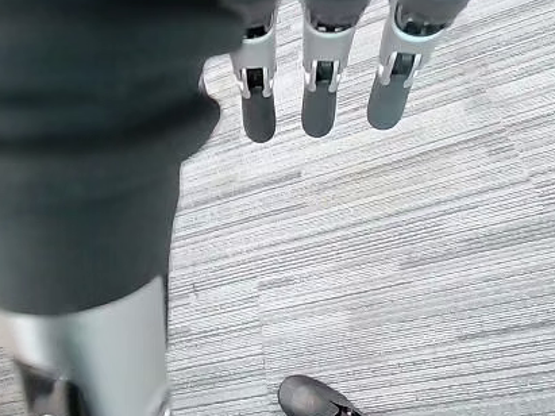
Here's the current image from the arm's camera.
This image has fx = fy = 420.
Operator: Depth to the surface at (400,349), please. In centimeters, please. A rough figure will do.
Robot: 58 cm.
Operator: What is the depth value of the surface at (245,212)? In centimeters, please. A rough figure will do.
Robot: 74 cm.
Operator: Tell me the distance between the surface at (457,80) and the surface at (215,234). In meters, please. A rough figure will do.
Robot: 0.46 m.
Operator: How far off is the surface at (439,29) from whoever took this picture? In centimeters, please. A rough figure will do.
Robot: 14 cm.
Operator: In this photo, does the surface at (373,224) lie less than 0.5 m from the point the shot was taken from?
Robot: No.
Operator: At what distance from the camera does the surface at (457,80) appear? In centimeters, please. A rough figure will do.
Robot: 73 cm.
